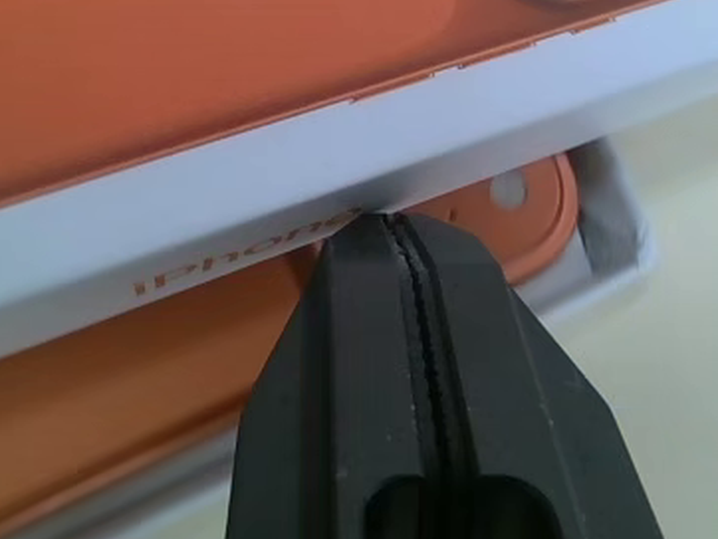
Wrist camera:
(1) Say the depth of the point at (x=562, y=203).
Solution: Roughly 12.6 cm
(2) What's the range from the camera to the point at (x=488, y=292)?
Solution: Roughly 7.6 cm
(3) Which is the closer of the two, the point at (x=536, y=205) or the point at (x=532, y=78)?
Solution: The point at (x=532, y=78)
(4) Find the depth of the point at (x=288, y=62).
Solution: Roughly 8.8 cm
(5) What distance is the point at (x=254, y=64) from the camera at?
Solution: Roughly 8.7 cm
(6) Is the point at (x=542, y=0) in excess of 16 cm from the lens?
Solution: No
